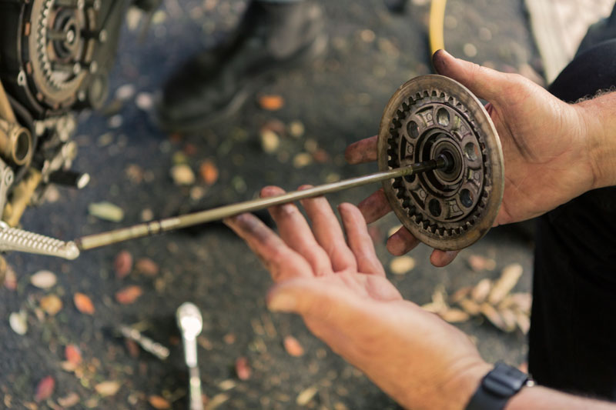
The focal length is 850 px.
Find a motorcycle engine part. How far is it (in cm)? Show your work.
Position in the image: (450, 186)
Edges: (424, 75), (460, 248)
Span in pixels = √((460 - 424)² + (248 - 75)²) = 177 px
True span ≈ 14.2 cm
Distance = focal length · true span / span in pixels = 850 · 14.2 / 177 = 68.2 cm
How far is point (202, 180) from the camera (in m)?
1.11
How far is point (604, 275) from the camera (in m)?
0.72
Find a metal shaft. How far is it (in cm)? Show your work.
Position in the image: (247, 206)
Edges: (78, 246), (444, 160)
Span in pixels = √((444 - 78)² + (246 - 160)²) = 376 px
True span ≈ 27.5 cm
Distance = focal length · true span / span in pixels = 850 · 27.5 / 376 = 62.2 cm
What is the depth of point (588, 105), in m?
0.71
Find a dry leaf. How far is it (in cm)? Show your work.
Position in the image: (505, 282)
Edges: (490, 302), (519, 264)
Span in pixels = √((519 - 490)² + (302 - 264)²) = 48 px
True span ≈ 5.9 cm
Distance = focal length · true span / span in pixels = 850 · 5.9 / 48 = 104.5 cm
